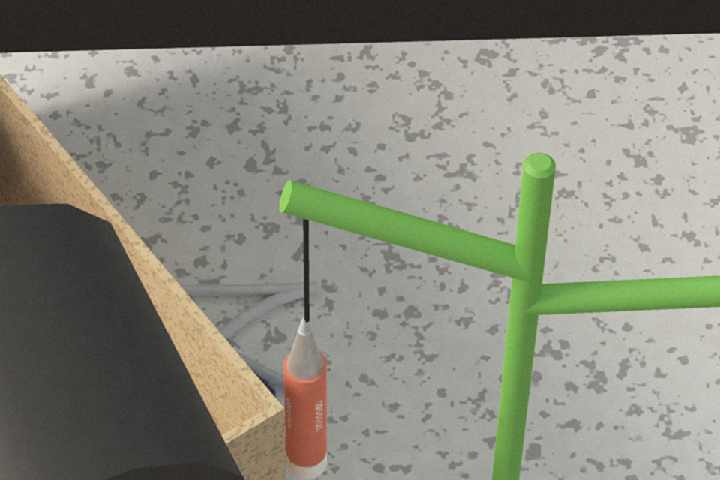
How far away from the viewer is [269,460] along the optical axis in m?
1.094

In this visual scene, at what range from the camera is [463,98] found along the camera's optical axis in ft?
4.815

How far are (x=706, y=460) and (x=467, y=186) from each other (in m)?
0.221

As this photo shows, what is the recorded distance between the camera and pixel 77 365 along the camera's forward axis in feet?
2.237

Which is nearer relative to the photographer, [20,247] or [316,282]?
[20,247]

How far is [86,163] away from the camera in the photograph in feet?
4.706

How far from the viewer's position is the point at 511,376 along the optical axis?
3.549 feet

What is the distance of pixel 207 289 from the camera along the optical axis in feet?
4.505

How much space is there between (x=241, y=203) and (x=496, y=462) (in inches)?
12.97

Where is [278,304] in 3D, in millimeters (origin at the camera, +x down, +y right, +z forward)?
(36, -45, 1371)

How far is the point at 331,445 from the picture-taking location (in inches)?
51.96

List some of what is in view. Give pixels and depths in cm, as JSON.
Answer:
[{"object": "marker", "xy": [305, 406], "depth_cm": 110.0}]

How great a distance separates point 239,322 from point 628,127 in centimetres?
26.6

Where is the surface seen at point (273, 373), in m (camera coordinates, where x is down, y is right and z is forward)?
(0.072, -0.047, 1.339)

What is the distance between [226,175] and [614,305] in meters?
0.438

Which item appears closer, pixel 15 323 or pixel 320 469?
pixel 15 323

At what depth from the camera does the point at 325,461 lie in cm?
114.8

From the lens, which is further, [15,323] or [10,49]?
[10,49]
